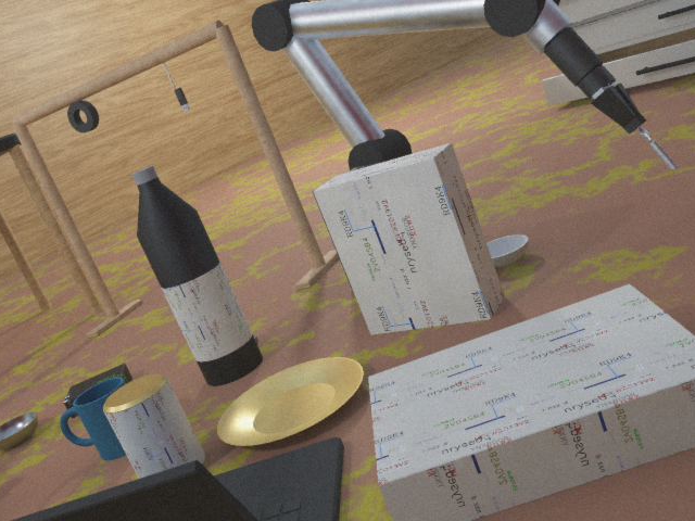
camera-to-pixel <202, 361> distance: 102.1 cm
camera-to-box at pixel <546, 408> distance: 56.7 cm
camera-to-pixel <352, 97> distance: 124.1 cm
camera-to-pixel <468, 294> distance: 89.4 cm
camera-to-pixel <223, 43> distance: 125.3 cm
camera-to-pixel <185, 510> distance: 41.5 cm
